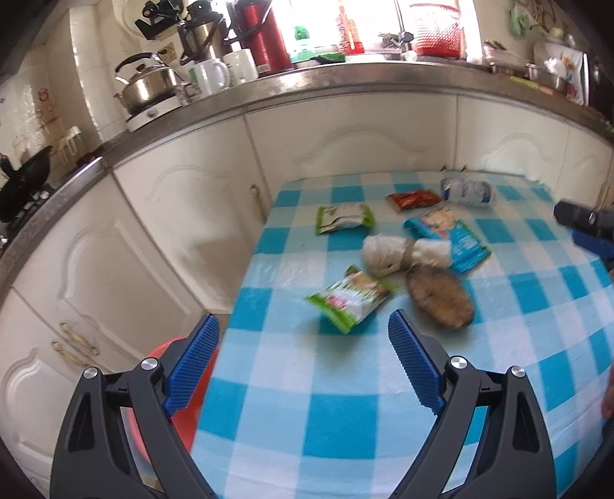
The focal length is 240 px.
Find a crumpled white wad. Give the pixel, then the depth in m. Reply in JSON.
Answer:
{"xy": [382, 253], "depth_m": 0.231}

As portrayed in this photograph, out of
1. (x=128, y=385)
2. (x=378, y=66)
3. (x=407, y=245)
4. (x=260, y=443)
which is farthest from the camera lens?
(x=378, y=66)

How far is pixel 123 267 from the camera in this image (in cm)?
51.1

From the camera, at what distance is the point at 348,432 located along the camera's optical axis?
0.453 ft

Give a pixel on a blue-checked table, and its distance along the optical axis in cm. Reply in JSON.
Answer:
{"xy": [345, 403], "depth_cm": 15.7}

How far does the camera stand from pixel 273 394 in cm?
17.3

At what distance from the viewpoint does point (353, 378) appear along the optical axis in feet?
0.564

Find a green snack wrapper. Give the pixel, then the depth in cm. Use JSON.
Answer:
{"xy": [350, 298], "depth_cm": 20.3}

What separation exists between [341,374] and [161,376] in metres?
0.152

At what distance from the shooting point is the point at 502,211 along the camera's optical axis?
280 mm

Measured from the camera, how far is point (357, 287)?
21.4 centimetres

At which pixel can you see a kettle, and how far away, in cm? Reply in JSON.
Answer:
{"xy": [148, 86], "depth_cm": 48.9}

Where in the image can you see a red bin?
[187,422]

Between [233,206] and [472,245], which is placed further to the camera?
[233,206]

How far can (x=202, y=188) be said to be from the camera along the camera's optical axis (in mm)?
491

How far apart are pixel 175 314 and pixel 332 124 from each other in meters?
0.745

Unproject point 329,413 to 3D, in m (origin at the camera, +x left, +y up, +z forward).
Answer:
(-0.021, -0.128, 0.153)

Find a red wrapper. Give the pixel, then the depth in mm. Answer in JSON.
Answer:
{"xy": [413, 200], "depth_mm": 314}

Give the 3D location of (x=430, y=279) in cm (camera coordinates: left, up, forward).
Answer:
(-12.1, -2.7, 20.0)

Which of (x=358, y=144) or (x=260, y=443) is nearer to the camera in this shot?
(x=260, y=443)

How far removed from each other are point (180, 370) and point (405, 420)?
0.164 metres

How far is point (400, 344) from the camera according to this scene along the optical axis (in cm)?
9.5

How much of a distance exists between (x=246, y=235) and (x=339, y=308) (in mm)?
431
